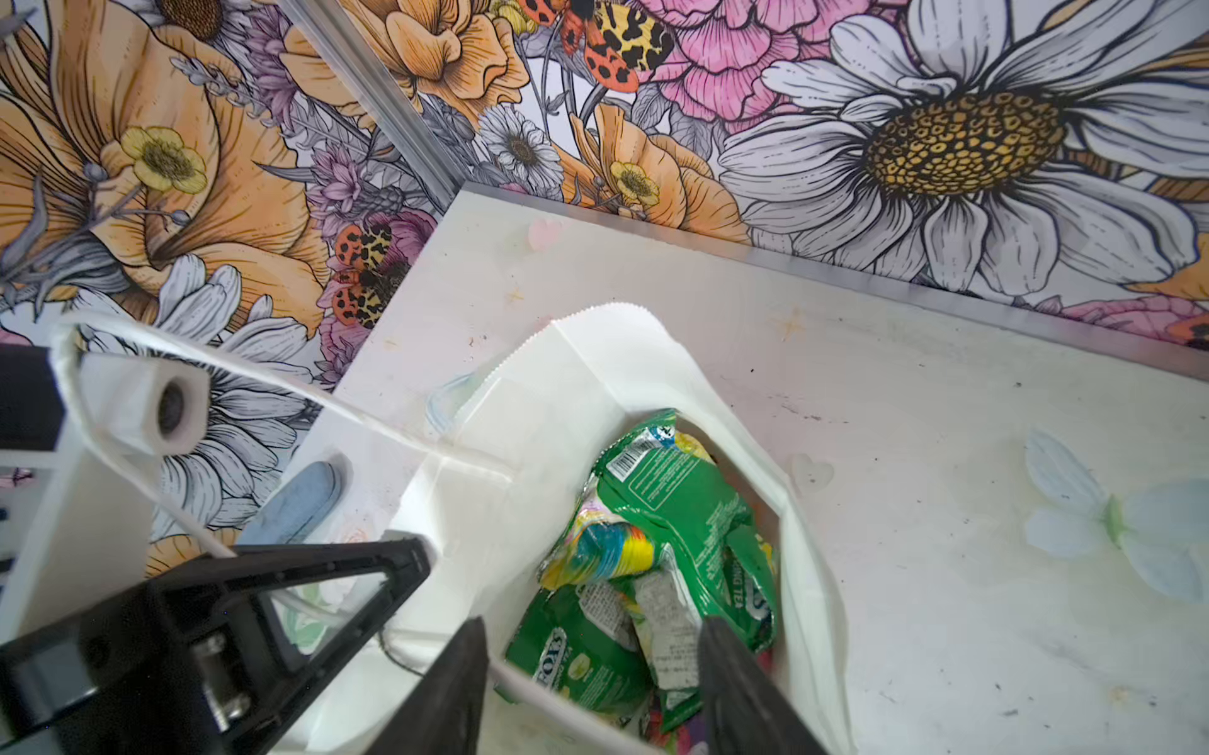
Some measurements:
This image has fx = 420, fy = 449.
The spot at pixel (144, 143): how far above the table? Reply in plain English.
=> It's 0.271 metres up.
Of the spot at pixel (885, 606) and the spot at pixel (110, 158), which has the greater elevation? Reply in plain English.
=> It's the spot at pixel (110, 158).
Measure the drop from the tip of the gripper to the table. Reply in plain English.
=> The drop is 0.301 metres.
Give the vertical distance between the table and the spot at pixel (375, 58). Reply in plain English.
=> Its height is 0.178 metres.
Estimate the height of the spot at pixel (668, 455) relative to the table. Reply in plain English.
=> It's 0.157 metres up.
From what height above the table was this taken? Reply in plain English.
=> The camera is at 0.402 metres.
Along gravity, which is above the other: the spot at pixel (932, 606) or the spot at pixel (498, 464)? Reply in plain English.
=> The spot at pixel (498, 464) is higher.
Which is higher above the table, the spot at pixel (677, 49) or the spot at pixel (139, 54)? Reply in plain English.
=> The spot at pixel (139, 54) is higher.
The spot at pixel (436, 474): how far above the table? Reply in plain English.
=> It's 0.261 metres up.
